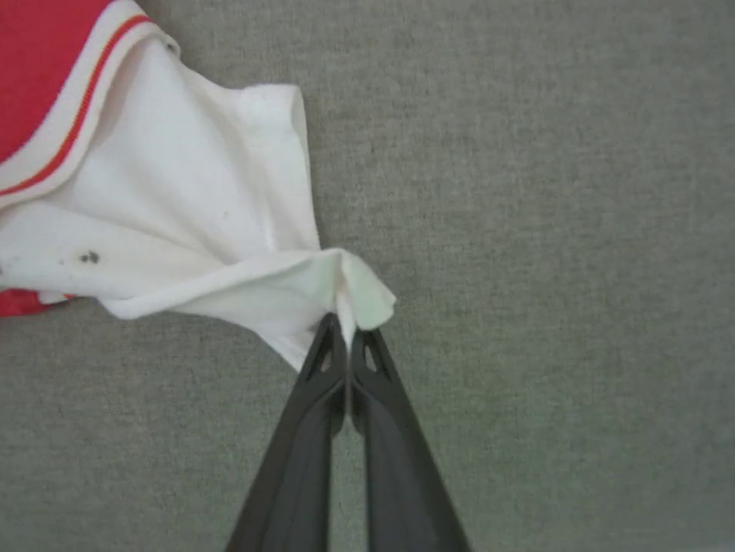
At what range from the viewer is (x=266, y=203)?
115 millimetres

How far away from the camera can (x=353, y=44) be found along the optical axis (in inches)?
4.94

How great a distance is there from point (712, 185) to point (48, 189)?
0.21m

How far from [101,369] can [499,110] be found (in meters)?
0.16

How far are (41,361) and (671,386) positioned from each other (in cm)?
21.2

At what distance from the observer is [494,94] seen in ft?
0.41

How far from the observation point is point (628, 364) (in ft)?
0.43

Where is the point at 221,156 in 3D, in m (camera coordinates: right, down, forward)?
(-0.044, -0.036, 0.112)

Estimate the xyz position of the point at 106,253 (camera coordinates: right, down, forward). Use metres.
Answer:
(-0.079, -0.007, 0.109)

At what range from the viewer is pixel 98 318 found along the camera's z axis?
0.389 feet

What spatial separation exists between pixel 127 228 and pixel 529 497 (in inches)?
6.28

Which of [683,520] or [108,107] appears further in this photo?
[683,520]

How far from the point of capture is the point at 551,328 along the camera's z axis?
0.13 metres

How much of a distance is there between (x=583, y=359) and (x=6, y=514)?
0.669 feet

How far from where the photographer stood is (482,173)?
0.403 ft

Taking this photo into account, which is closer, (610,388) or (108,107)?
(108,107)

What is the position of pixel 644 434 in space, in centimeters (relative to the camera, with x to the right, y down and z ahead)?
(9.5, 5.5, 13.2)

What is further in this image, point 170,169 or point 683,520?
point 683,520

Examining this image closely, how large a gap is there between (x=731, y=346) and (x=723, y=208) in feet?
0.15

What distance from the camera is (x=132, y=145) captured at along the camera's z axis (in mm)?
112

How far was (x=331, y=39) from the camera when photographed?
0.412 feet
